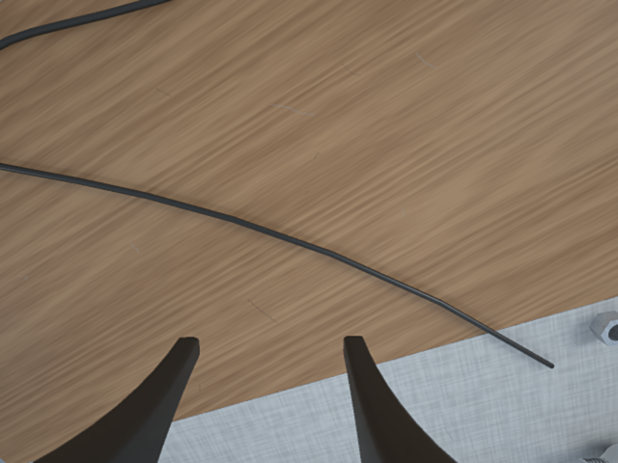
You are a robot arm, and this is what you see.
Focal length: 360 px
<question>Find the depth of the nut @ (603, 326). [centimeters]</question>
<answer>19.3 centimeters.</answer>
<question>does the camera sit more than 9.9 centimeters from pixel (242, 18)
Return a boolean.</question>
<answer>True</answer>
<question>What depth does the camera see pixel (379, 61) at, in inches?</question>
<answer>6.2 inches.</answer>
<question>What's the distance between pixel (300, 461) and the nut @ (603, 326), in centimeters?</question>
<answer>19.0 centimeters.</answer>
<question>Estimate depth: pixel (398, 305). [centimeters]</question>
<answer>19.3 centimeters.</answer>
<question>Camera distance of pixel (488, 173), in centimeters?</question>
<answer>17.4 centimeters.</answer>
